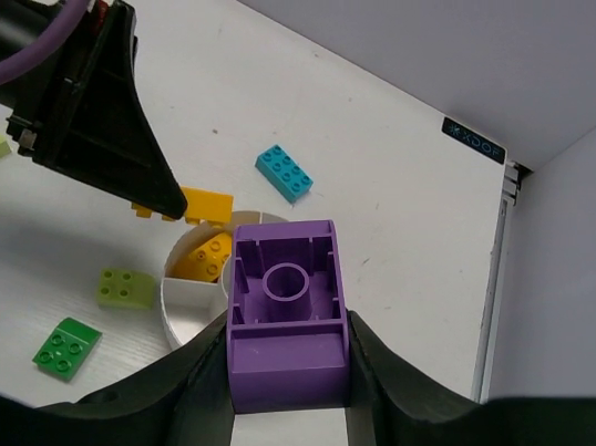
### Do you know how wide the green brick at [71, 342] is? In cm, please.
3.5

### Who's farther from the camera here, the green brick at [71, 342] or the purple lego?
green brick

